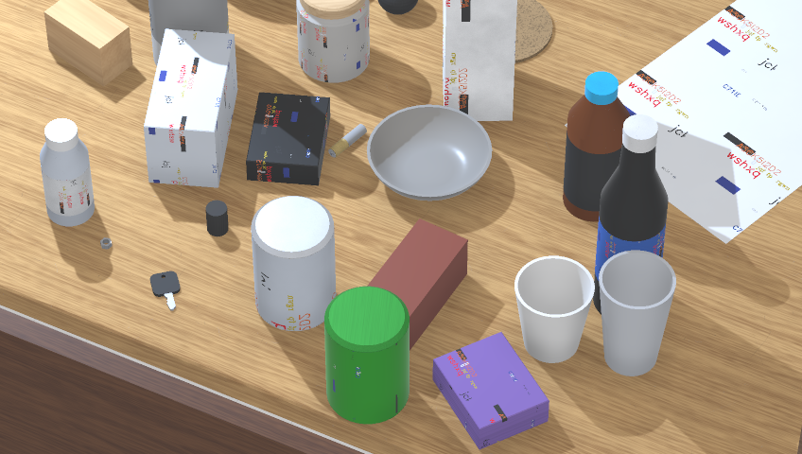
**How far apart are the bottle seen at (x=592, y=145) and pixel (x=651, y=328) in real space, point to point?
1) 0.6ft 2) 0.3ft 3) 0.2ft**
1

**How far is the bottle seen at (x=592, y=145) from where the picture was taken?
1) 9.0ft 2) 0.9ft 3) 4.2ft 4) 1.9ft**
1

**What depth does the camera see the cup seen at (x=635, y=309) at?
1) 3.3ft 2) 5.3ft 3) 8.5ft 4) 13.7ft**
3

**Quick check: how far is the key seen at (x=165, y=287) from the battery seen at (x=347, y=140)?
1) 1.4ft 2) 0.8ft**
2

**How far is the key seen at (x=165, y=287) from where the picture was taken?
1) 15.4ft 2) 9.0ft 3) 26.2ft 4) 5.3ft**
2

